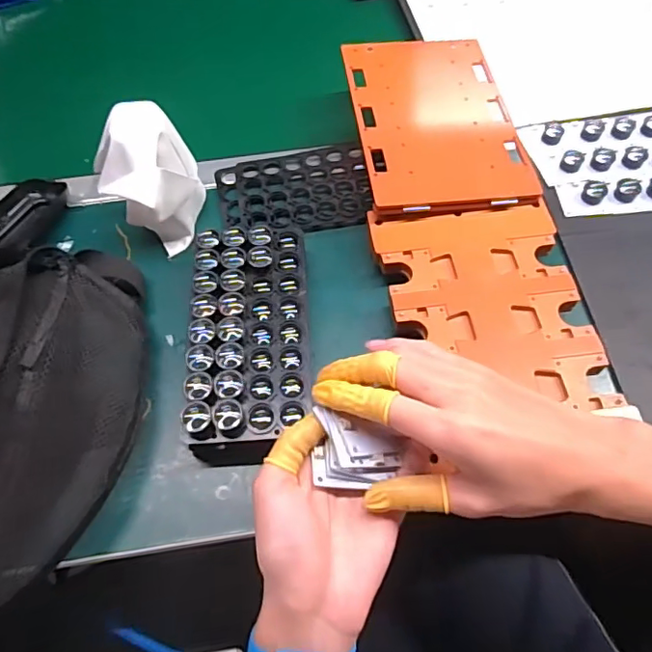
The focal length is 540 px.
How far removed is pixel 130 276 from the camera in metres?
0.505

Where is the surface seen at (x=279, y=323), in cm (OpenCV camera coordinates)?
(-3.9, -0.5, 45.2)

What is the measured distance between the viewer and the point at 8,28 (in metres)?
0.777

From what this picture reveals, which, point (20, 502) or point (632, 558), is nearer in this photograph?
point (20, 502)

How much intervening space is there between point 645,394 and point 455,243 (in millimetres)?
198

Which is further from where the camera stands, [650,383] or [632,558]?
[632,558]

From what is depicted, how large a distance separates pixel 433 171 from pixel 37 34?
0.700 metres

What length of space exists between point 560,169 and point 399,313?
10.50 inches

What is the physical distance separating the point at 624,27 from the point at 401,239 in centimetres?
48.3

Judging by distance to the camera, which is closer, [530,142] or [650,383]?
[650,383]

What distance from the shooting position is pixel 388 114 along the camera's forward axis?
1.763 feet

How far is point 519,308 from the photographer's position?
462 millimetres

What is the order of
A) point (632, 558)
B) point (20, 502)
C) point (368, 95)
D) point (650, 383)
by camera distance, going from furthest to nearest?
point (632, 558) → point (368, 95) → point (650, 383) → point (20, 502)

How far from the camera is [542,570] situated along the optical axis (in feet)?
1.699

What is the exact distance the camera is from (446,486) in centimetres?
31.4

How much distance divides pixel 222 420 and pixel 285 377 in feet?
0.197

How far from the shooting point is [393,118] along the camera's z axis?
0.535 metres

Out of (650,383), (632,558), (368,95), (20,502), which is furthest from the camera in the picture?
(632,558)

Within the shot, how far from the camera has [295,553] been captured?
0.973 ft

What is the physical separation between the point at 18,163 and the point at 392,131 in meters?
0.728

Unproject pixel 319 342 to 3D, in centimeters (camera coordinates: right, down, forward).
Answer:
(-0.6, 1.2, 50.4)

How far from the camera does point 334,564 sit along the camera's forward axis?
0.308m

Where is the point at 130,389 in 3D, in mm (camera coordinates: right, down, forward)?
(-159, 48, 447)
